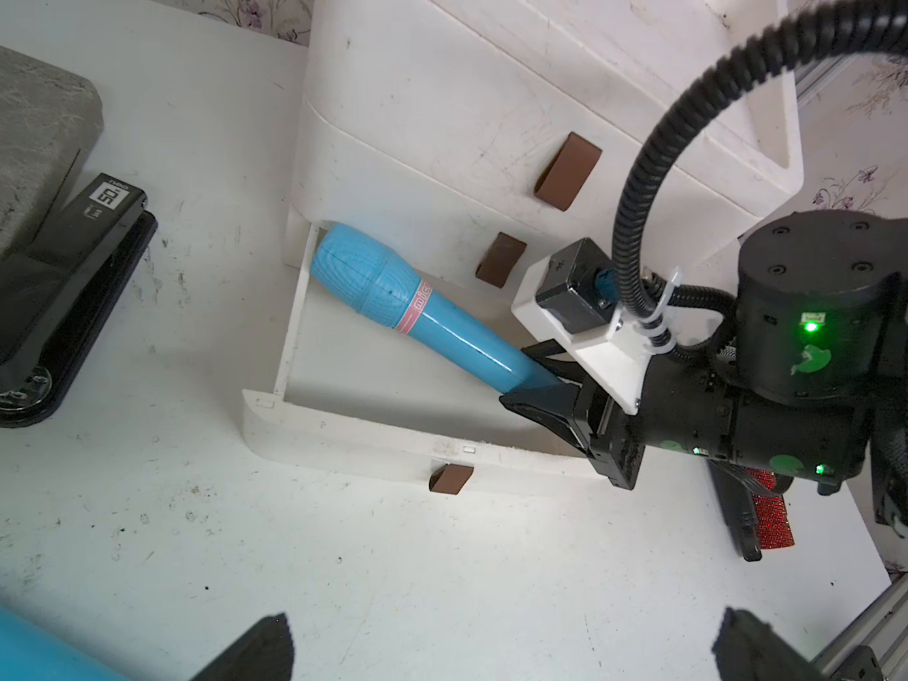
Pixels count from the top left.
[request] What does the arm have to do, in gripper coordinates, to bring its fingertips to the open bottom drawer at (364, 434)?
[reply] left 8.8 centimeters; down 5.8 centimeters; forward 16.4 centimeters
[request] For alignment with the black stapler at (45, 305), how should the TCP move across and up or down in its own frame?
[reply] left 23.9 centimeters; up 2.1 centimeters
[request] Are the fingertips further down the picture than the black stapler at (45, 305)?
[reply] yes
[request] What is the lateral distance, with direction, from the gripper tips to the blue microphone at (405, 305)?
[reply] left 6.3 centimeters
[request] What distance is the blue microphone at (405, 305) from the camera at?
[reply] 26.9 centimeters
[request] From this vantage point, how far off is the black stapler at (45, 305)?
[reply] 22.6 centimeters
